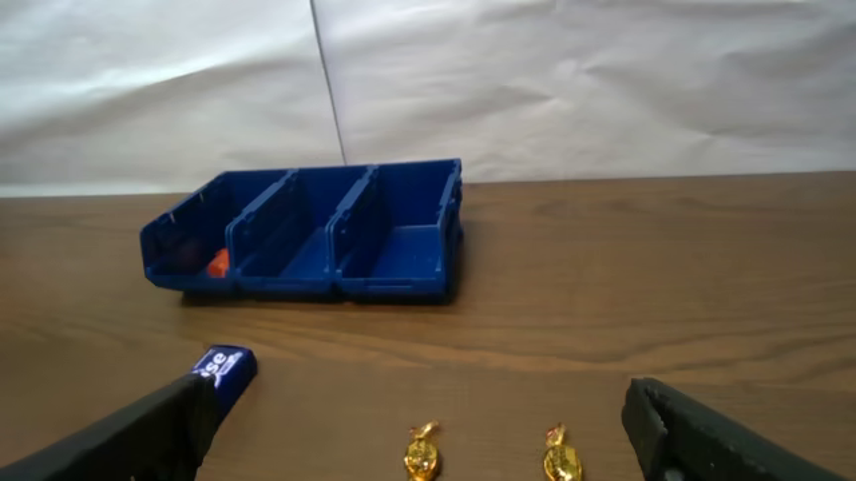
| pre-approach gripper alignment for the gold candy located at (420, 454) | Left by 0.005 m, down by 0.160 m. |
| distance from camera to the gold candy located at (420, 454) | 0.260 m. |
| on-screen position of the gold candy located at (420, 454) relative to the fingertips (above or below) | Below. |
